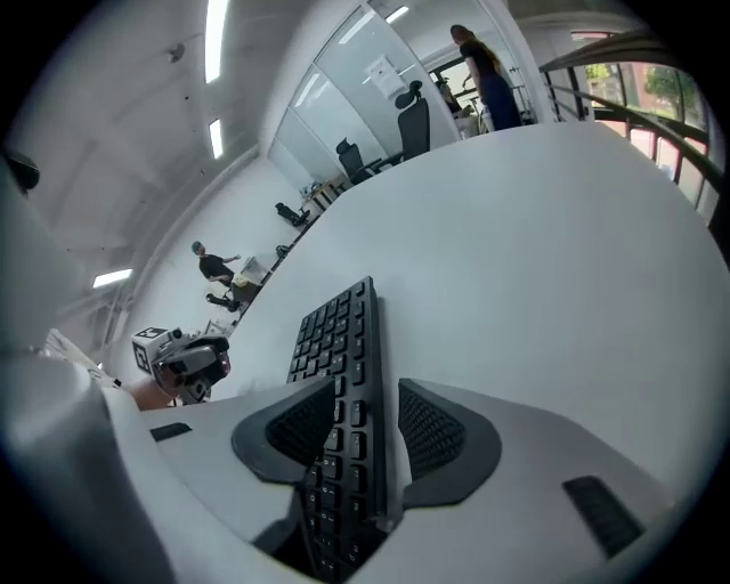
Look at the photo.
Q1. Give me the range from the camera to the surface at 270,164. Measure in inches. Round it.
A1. 156

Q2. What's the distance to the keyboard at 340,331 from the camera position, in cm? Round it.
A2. 19

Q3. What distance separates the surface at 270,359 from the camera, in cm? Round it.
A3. 29

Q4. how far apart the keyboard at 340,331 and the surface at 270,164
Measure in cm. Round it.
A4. 604

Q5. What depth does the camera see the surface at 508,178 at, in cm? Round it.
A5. 18

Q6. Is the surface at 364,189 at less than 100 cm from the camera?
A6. Yes.

